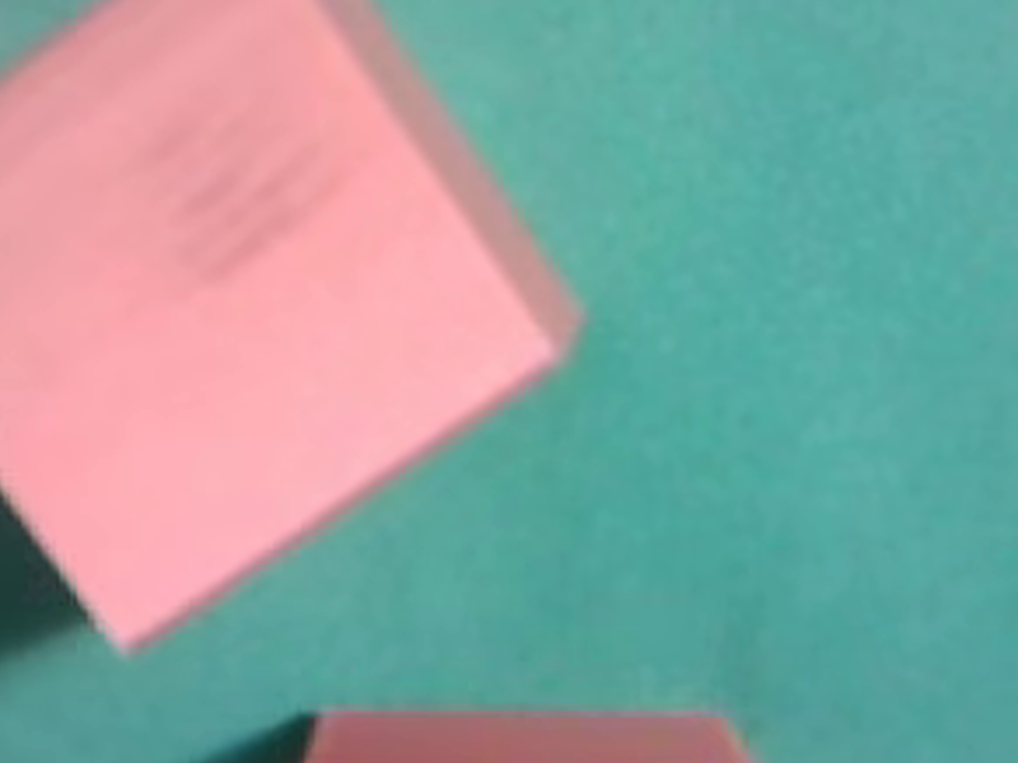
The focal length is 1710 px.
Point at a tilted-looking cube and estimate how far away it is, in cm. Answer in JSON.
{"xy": [190, 257], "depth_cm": 9.4}
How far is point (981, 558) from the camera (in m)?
0.12
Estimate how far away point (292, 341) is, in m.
0.09
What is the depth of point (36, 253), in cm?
9.4
